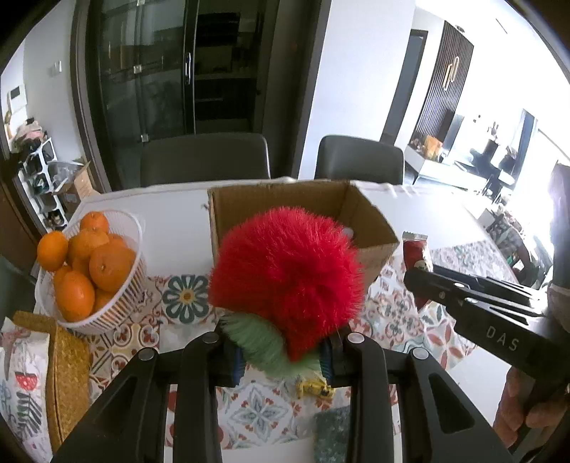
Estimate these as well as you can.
Depth estimate for pixel (241, 425), please.
(A) 17.8 inches
(B) 8.5 inches
(B)
Guess how far the open cardboard box at (378, 228) is from the lens.
(A) 2.8 inches
(B) 12.1 inches
(C) 5.8 inches
(B)
What's the distance to the red fluffy pompom at (287, 281) from the camera position?
(A) 6.4 inches
(B) 3.1 inches
(C) 13.4 inches
(B)
At what distance from the camera does pixel (161, 125) appear?
(A) 45.1 inches
(B) 9.8 inches
(C) 4.6 inches
(D) 21.0 inches
(A)
